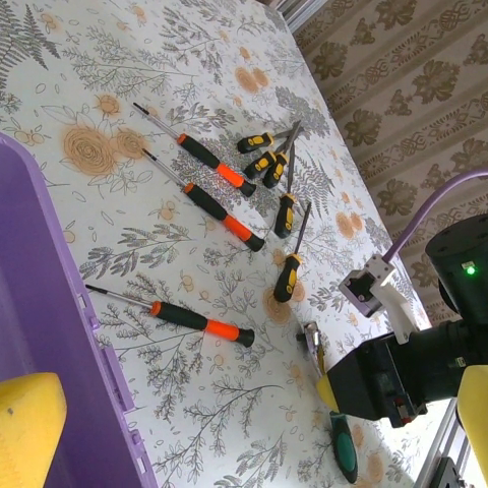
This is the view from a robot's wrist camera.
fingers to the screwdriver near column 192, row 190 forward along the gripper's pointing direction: 10.8 in
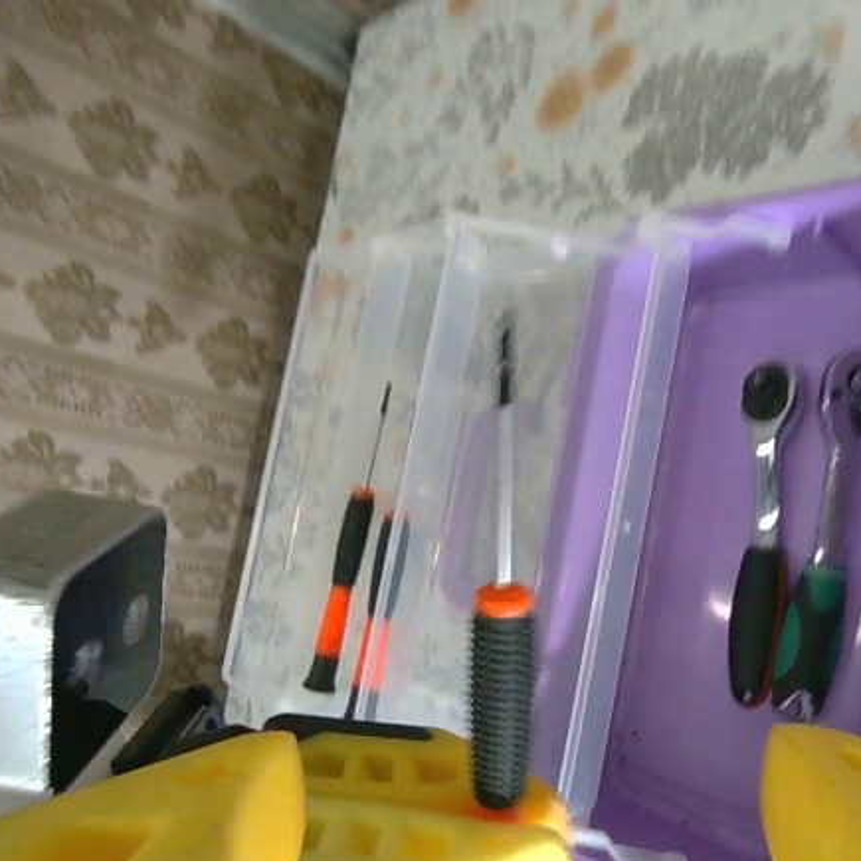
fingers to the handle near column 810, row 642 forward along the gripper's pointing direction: 7.0 in
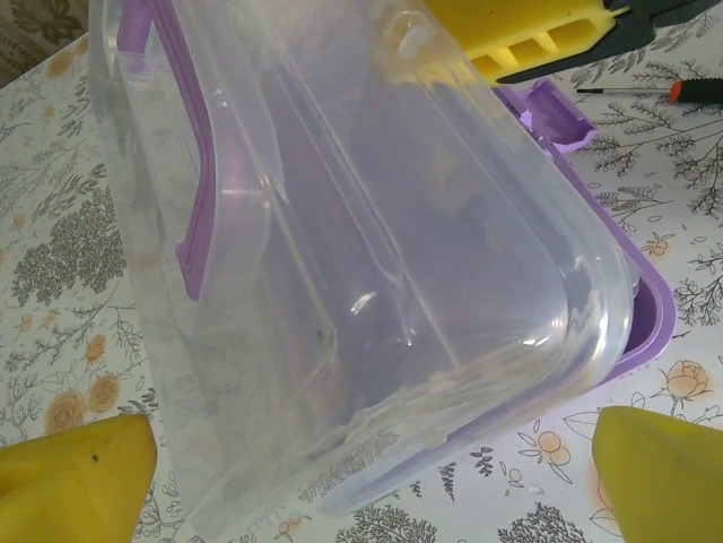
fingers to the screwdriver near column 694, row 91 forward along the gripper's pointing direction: 7.8 in
